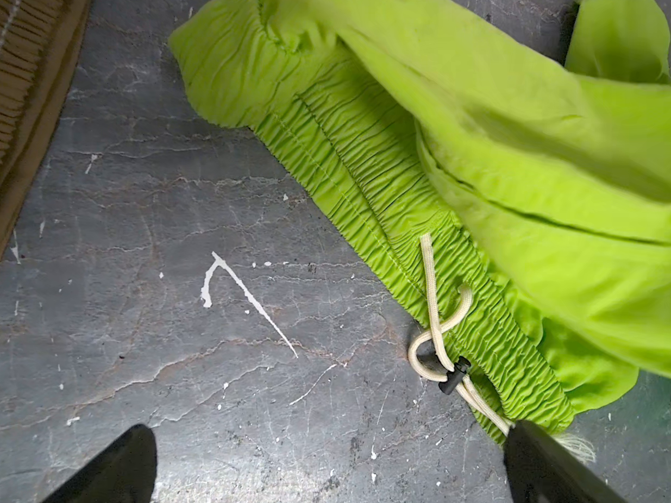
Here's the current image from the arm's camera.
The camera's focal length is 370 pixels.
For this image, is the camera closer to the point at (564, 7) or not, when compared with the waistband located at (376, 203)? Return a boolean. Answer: False
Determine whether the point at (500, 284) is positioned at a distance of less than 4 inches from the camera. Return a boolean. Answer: False
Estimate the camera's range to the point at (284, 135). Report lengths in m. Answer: 0.186 meters
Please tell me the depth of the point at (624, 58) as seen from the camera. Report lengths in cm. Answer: 30.9 centimeters
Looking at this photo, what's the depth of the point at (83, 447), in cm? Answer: 15.6 centimeters
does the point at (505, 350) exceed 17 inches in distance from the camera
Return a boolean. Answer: False
